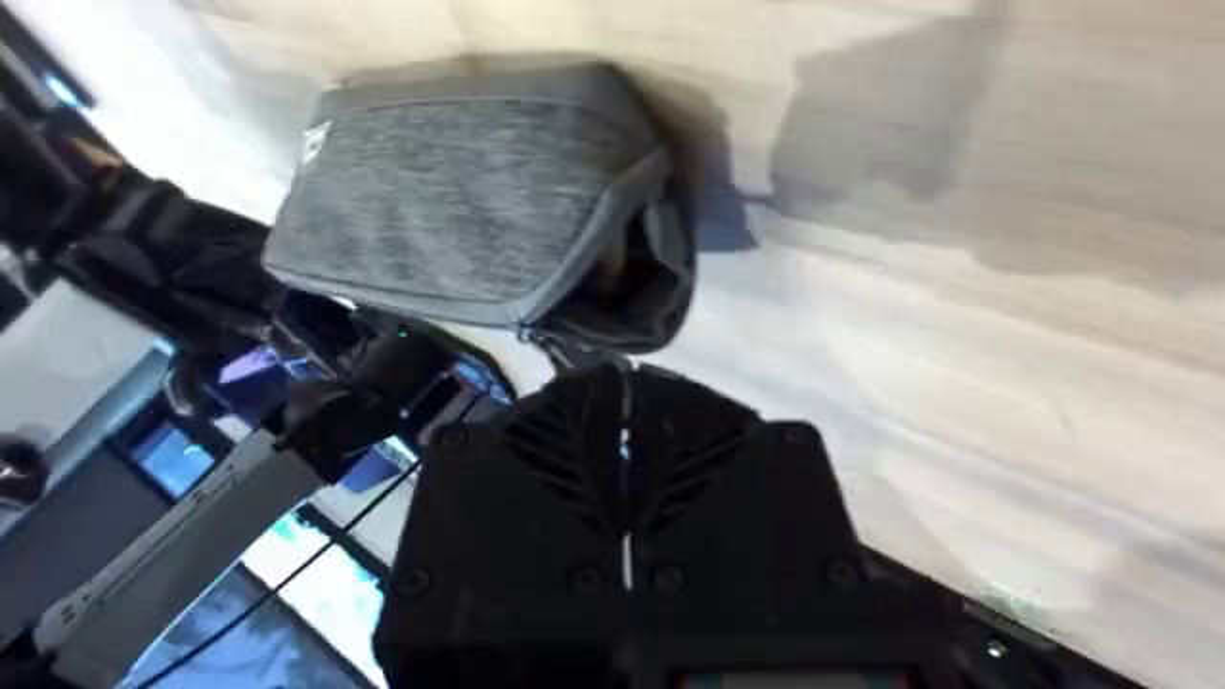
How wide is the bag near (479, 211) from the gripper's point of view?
About 8.7 centimetres across.
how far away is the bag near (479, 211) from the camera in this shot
I'd say 23.5 centimetres.
